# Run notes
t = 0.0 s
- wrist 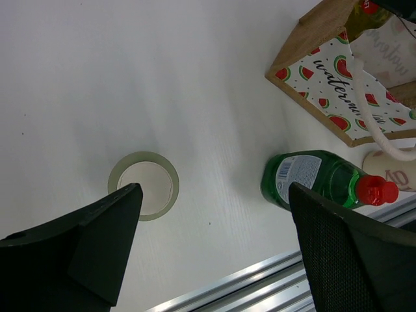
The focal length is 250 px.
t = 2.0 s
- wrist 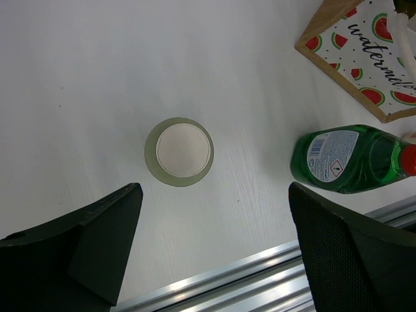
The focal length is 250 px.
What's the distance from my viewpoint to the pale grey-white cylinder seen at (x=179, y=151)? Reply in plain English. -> I'd estimate 8.5 inches.
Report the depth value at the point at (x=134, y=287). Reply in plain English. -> It's about 13.7 inches away.
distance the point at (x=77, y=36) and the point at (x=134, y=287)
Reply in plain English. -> Estimated: 13.9 inches.
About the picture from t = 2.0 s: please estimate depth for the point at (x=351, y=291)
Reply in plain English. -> About 3.2 inches.
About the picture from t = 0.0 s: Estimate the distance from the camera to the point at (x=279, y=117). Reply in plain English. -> Depth: 17.2 inches.
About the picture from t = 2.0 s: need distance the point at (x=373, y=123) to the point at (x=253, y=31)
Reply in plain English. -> About 10.5 inches apart.
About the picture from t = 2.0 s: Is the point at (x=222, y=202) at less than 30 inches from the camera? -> yes
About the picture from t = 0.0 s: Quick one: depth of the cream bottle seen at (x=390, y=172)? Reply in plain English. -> Close to 17.2 inches.
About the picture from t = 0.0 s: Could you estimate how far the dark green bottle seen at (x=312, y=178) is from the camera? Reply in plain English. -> About 12.2 inches from the camera.
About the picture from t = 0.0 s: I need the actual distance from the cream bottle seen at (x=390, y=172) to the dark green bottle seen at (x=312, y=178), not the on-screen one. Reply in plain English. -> roughly 8.9 inches
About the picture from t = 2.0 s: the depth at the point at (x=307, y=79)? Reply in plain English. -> That's 16.6 inches.
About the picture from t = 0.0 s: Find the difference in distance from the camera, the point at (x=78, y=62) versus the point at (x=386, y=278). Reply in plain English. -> Roughly 11.1 inches farther from the camera.
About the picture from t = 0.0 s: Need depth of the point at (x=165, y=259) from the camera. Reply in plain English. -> It's roughly 14.5 inches from the lens.
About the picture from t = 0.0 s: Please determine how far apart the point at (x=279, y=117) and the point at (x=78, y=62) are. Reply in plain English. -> They're about 12.6 inches apart.
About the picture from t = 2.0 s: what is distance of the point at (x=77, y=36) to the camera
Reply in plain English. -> Estimated at 13.4 inches.
